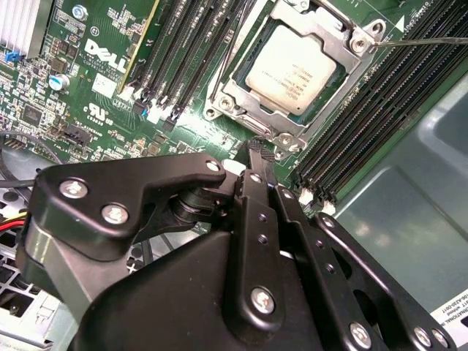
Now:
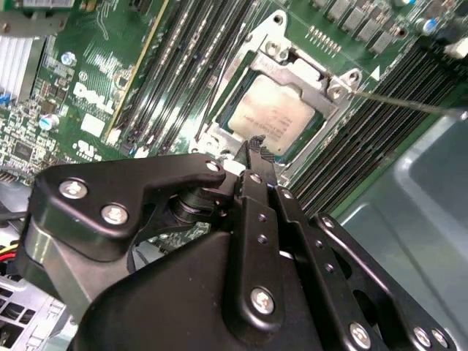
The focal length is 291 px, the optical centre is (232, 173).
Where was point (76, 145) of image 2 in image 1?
[87, 108]
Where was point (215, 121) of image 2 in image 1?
[232, 77]
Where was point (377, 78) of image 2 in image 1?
[402, 29]
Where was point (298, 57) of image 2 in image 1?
[320, 5]
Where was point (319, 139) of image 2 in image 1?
[340, 98]
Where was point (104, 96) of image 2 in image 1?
[116, 54]
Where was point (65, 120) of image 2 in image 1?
[76, 80]
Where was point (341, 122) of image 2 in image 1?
[362, 79]
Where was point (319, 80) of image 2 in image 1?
[341, 30]
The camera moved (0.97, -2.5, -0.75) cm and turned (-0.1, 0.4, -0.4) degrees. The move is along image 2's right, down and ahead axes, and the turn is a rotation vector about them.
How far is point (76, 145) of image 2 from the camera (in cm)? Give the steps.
Match in image 1: (87, 108)
Lens distortion: small
Without the rotation = (87, 108) rotated by (0.1, -0.4, 0.4) degrees = (85, 106)
Parallax in y = 106 - 145 = -39 px
Pixels from centre = 106 - 173 = -67 px
Depth = (focal length * move down - pixels from centre * move ahead) / parallax = (291 * (-2.5) - (-67) * (-0.75)) / (-39) = (-727.5 - 50.25) / (-39) = -777.75 / (-39) = 19.9 cm
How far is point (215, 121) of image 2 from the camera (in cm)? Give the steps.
Match in image 1: (232, 77)
Lens distortion: small
Without the rotation = (232, 77) rotated by (0.1, -0.4, 0.4) degrees = (231, 76)
Parallax in y = 76 - 121 = -45 px
Pixels from centre = 76 - 173 = -97 px
Depth = (focal length * move down - pixels from centre * move ahead) / parallax = (291 * (-2.5) - (-97) * (-0.75)) / (-45) = (-727.5 - 72.75) / (-45) = -800.25 / (-45) = 17.8 cm
